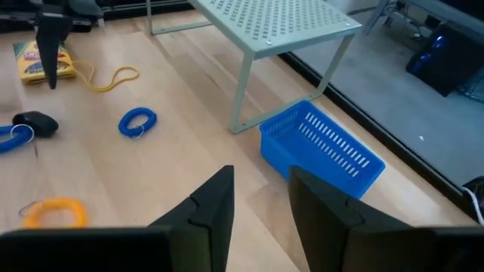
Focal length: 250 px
Horizontally, the blue coil at (133,132) is offset from the gripper to the left.
The lateral correction needed for the blue basket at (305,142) is to the right.
The gripper's remaining advance to be level with the blue coil at (133,132) is 0.237 meters.
Only counting the approach direction, the blue basket is forward of the fingertip plane by 0.285 meters.
